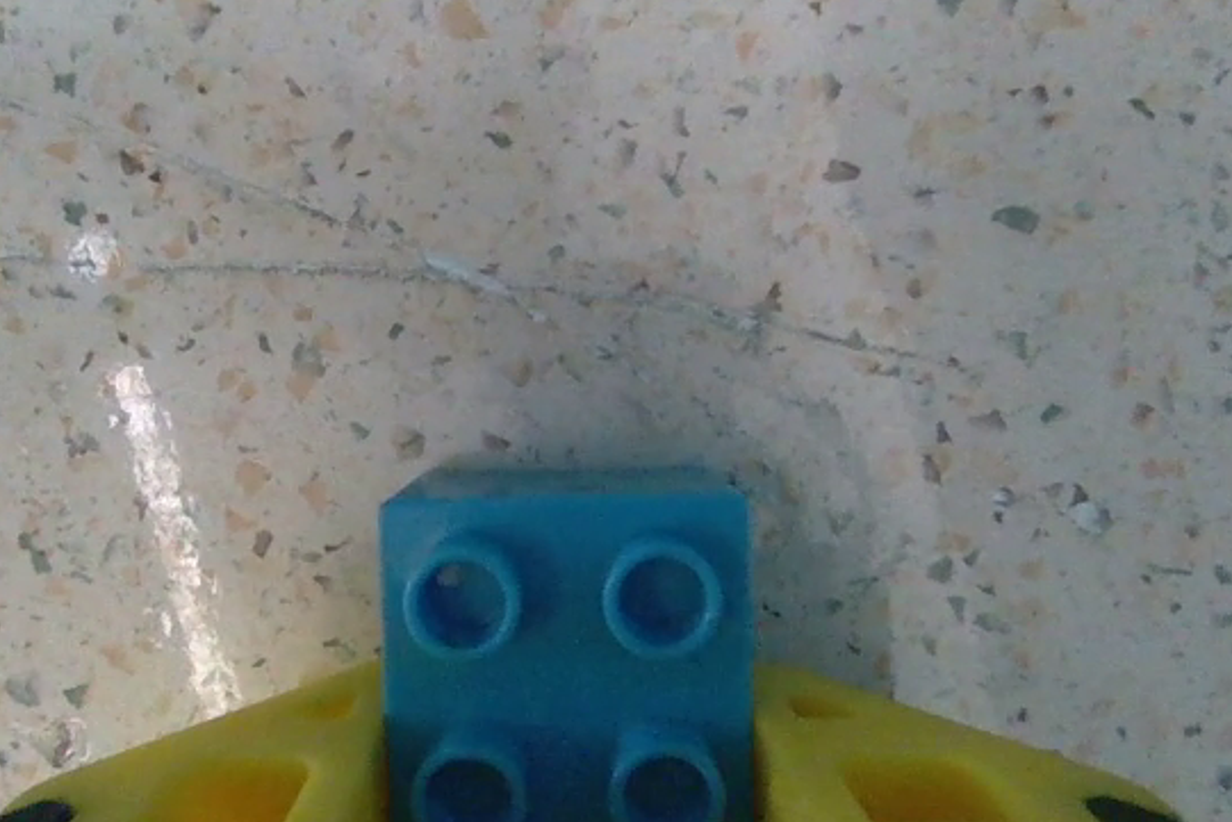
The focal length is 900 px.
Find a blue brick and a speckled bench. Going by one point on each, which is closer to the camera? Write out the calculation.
Blue brick: pixel (565, 675), depth ≈ 7.4 cm
Speckled bench: pixel (554, 94), depth ≈ 9.4 cm
Comparison: 7.4 < 9.4
Answer: blue brick
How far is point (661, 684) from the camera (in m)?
0.074
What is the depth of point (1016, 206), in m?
0.092
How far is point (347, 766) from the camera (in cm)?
6.8
